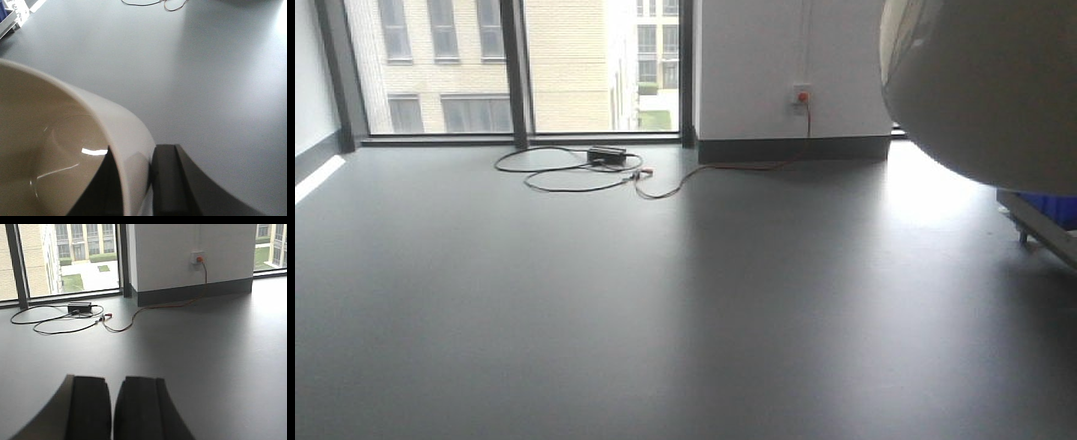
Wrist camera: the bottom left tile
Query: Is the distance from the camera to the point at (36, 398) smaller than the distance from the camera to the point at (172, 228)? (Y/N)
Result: Y.
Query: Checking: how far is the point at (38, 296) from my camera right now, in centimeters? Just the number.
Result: 286
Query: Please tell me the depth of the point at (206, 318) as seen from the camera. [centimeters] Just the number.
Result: 244
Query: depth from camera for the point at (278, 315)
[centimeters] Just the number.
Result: 244
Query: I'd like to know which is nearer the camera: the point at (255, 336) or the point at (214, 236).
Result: point at (255, 336)
